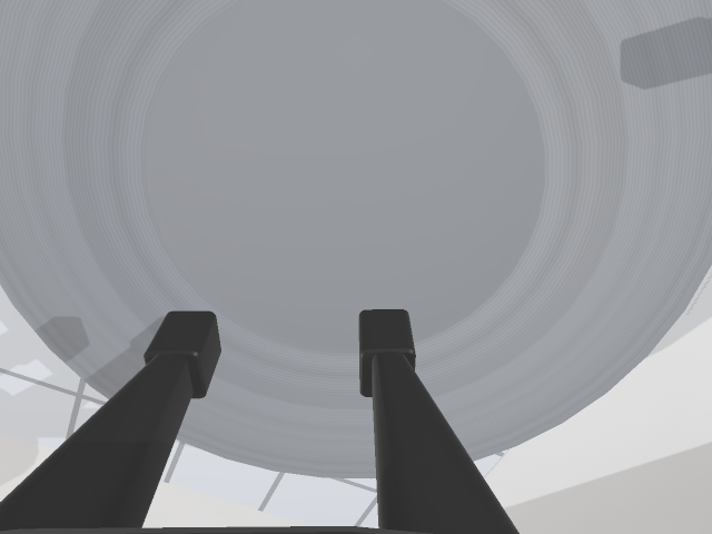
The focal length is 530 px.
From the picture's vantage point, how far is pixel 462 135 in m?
0.164

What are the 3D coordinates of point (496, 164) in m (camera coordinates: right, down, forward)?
(0.044, -0.032, 0.168)

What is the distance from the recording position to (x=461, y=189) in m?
0.173

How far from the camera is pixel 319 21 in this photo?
149mm

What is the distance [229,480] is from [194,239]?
0.429 feet

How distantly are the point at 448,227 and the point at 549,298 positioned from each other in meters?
0.044

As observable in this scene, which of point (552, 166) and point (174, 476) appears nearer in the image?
point (552, 166)

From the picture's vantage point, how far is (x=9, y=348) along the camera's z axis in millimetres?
217

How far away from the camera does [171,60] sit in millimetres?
155

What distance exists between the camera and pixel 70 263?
17.7 centimetres

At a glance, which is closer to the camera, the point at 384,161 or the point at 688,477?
the point at 384,161

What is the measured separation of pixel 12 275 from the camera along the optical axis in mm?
171

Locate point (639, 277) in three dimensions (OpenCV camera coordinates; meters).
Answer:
(0.091, 0.003, 0.171)

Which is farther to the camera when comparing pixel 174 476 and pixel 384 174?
pixel 174 476

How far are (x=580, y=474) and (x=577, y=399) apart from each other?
77 mm

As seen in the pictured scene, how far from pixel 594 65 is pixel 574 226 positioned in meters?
0.050

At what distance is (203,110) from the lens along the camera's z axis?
16.2cm
